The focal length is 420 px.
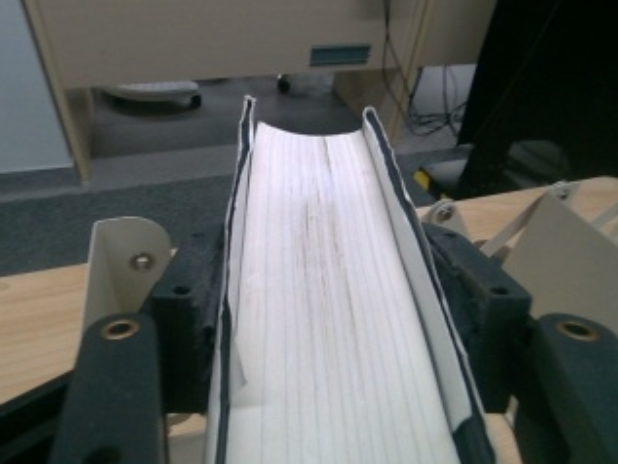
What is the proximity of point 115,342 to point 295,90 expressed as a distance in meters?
2.152

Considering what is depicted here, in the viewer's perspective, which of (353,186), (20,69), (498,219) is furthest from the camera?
(20,69)

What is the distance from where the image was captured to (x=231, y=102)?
1962 millimetres

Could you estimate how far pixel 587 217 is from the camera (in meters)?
0.485

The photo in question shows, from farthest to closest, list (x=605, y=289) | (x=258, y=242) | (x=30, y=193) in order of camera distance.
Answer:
(x=30, y=193) > (x=605, y=289) > (x=258, y=242)

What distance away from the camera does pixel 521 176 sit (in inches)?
61.46

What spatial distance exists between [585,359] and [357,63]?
154.6cm

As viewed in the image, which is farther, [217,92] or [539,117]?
[217,92]

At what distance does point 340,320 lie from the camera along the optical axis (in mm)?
85

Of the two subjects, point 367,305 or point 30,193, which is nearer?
point 367,305

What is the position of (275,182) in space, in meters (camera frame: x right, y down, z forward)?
(-0.010, -0.015, 0.129)

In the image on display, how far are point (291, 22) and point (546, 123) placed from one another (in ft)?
2.952

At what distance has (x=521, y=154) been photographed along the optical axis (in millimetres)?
1566

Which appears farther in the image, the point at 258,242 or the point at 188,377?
the point at 258,242

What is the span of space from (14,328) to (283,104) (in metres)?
1.813

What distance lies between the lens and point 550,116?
1.430 meters

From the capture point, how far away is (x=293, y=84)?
2139 mm

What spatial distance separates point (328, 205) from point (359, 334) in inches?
1.79

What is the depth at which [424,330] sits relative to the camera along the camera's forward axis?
85 millimetres

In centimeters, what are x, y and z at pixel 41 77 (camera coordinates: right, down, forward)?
(-78.1, -45.4, 117.0)

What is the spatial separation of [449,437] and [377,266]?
1.47 inches

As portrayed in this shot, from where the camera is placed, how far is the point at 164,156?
157.9 centimetres

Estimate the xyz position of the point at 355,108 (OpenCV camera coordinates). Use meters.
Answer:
(0.207, -0.560, 1.936)
